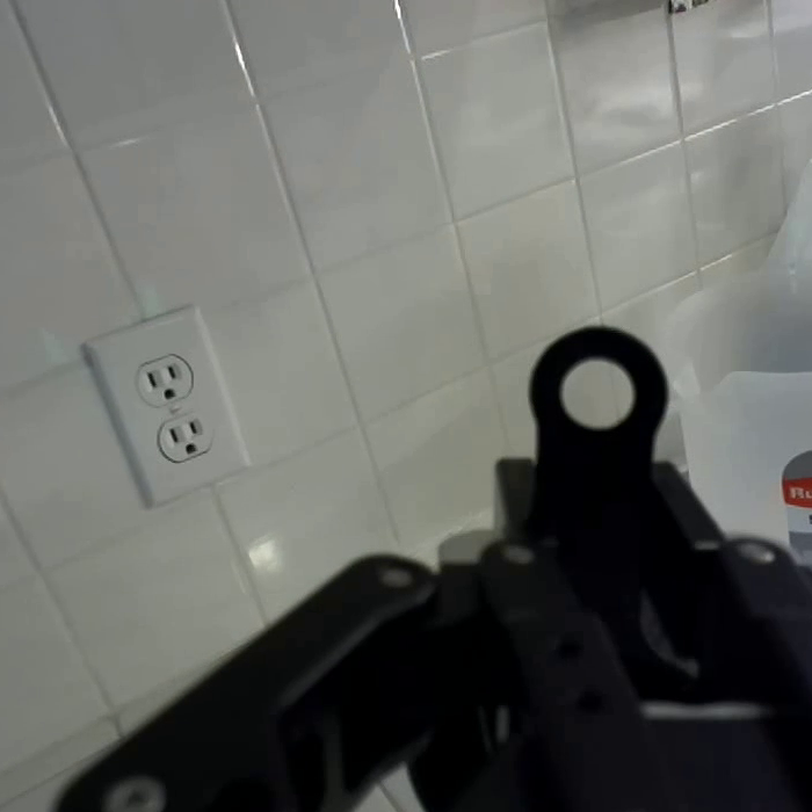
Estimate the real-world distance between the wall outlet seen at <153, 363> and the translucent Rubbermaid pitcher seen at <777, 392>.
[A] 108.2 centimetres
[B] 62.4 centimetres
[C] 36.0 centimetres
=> C
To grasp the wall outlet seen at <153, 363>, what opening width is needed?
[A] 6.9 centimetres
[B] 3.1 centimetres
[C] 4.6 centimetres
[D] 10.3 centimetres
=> A
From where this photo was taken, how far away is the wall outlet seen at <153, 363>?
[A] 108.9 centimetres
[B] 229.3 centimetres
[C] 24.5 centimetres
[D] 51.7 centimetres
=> D
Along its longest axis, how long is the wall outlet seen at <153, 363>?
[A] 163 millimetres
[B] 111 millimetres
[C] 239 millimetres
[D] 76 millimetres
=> B
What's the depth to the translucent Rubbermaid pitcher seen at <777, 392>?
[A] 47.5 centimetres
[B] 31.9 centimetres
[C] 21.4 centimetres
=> B
